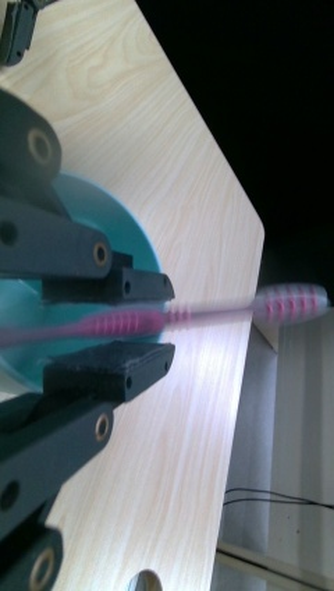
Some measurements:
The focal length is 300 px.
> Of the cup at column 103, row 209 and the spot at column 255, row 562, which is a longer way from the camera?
The spot at column 255, row 562.
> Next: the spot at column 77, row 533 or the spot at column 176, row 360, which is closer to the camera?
The spot at column 77, row 533 sits closer.
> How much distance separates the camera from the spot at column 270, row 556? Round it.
Roughly 110 cm.
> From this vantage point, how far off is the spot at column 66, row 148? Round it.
Its depth is about 25 cm.
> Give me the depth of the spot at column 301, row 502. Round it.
Its depth is about 113 cm.
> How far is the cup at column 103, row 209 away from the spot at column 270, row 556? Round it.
Approximately 144 cm.
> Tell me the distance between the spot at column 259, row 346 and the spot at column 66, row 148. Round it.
Estimated: 197 cm.
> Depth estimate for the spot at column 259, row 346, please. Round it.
Depth: 203 cm.
